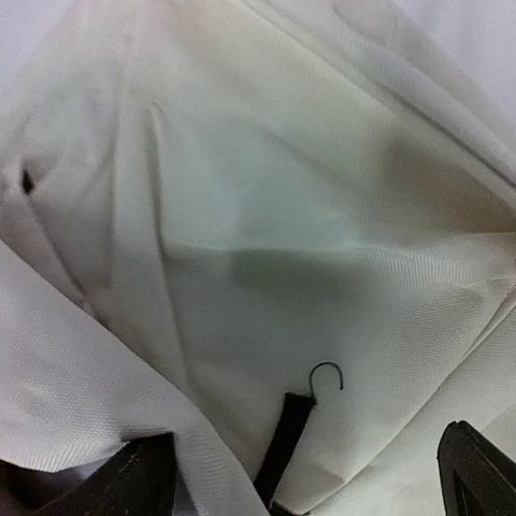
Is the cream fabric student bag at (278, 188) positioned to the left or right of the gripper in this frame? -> left
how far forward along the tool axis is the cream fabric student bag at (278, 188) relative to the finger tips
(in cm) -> 8.4
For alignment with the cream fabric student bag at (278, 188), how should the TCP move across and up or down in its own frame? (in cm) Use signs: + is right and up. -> -1.5, 4.7
